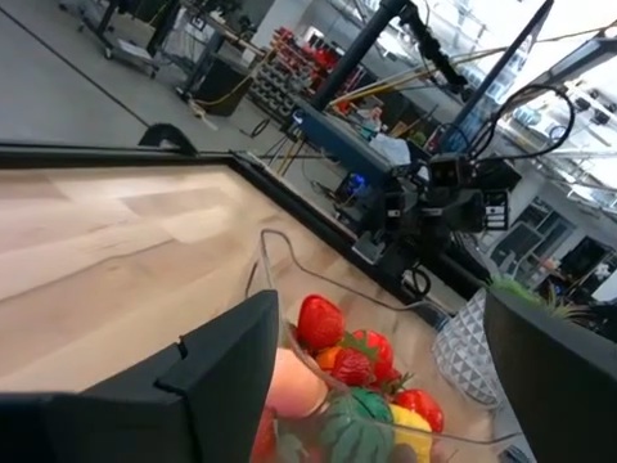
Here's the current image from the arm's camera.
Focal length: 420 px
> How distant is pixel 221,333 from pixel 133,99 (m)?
3.04 metres
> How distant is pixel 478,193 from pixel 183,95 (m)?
3.30 metres
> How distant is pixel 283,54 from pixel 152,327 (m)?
3.72 metres
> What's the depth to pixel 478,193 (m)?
0.52 metres
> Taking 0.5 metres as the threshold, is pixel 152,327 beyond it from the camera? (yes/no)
no
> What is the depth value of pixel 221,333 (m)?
0.08 metres
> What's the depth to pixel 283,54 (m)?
3.65 metres
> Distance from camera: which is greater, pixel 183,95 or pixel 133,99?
pixel 183,95
